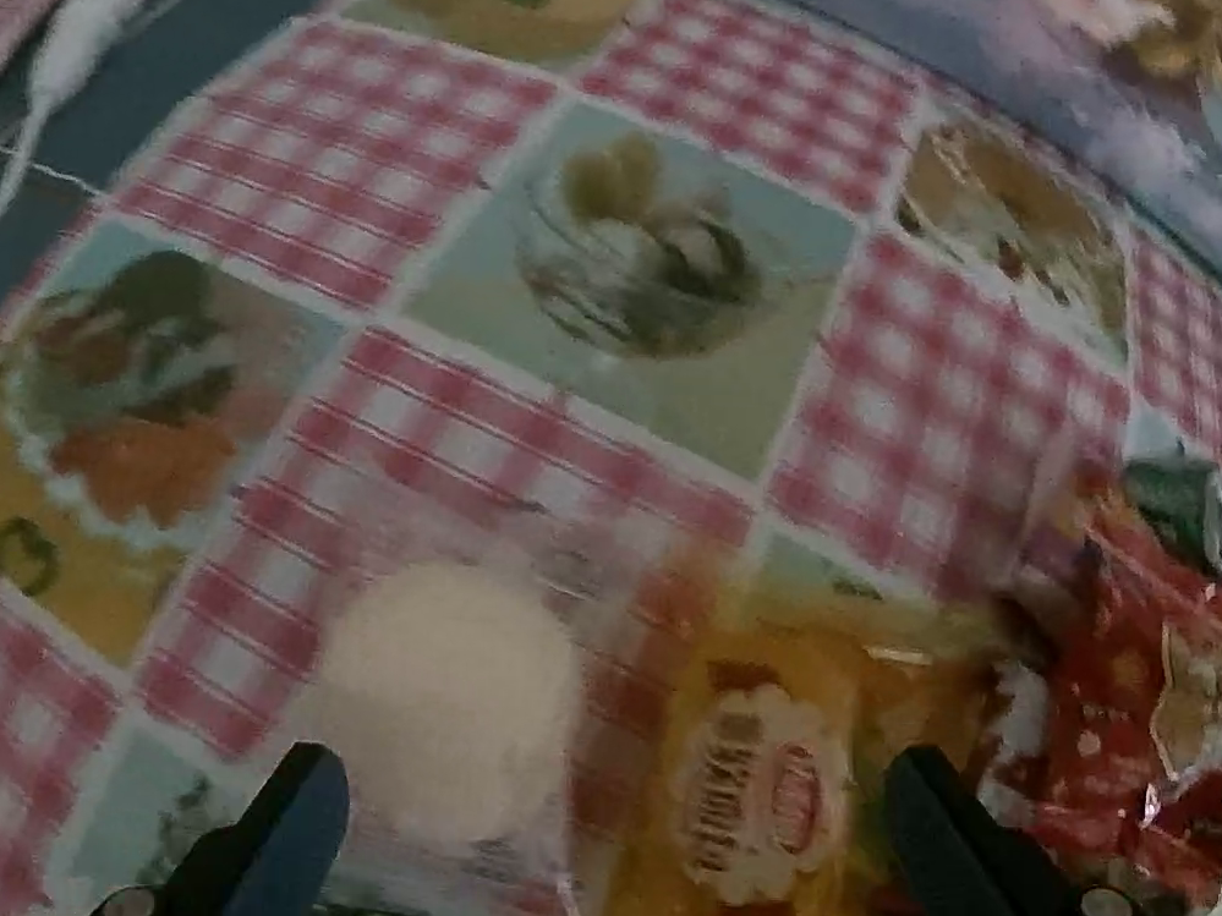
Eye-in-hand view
For the pale round snack located at (447, 690), the width is 5 cm.
